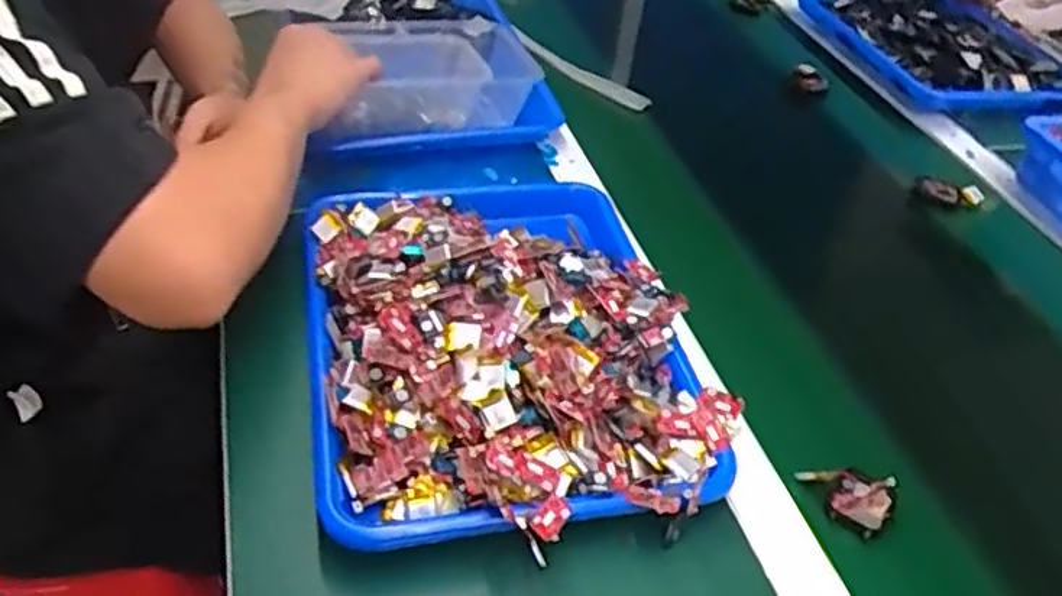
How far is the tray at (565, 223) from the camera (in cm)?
60.7
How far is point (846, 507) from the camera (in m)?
0.544
